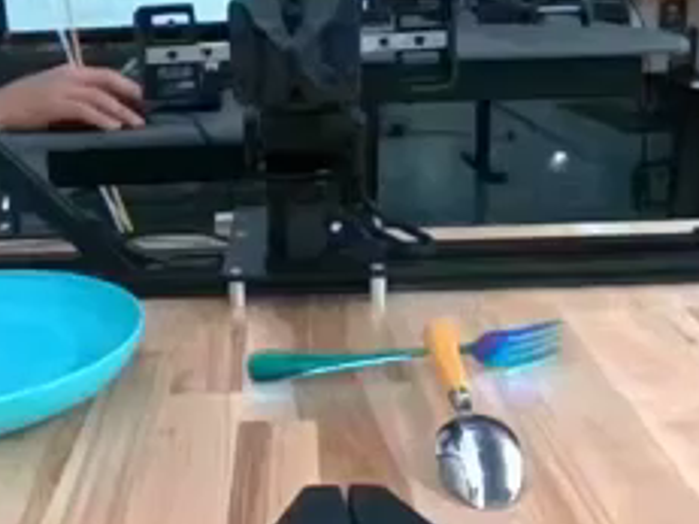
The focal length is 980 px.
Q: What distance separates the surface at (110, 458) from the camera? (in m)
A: approx. 0.501 meters
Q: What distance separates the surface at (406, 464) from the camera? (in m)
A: approx. 0.498 meters
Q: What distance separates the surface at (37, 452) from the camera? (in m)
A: approx. 0.507 meters
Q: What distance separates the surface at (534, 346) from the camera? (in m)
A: approx. 0.639 meters
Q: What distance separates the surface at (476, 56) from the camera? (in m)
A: approx. 1.117 meters
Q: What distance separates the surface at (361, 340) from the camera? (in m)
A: approx. 0.667 meters
